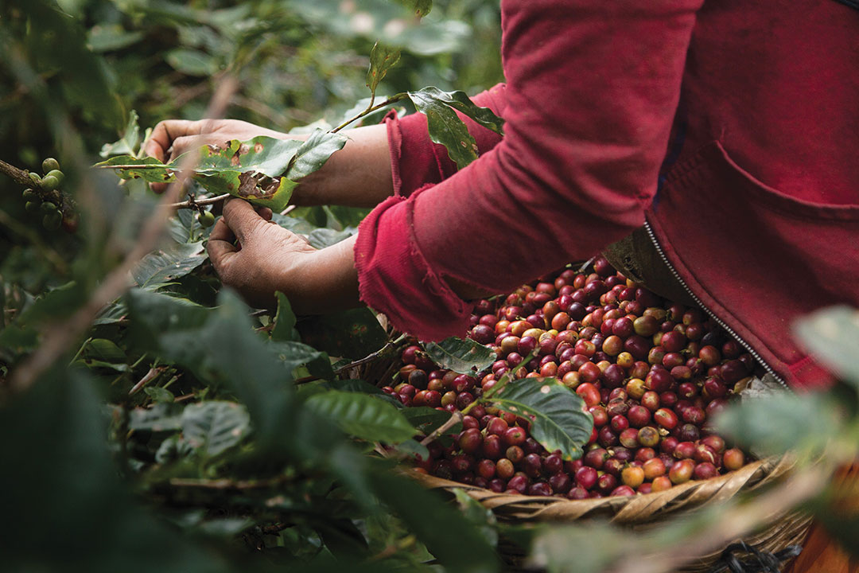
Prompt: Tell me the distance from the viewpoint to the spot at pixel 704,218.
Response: Around 60.9 cm

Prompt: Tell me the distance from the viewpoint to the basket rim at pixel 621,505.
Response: Around 53.0 cm

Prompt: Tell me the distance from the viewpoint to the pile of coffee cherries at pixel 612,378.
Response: Around 66.2 cm

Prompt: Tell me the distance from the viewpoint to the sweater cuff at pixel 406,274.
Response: Around 53.6 cm

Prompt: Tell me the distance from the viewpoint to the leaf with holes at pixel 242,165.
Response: Around 62.6 cm

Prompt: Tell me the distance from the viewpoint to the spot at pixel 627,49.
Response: Around 47.4 cm

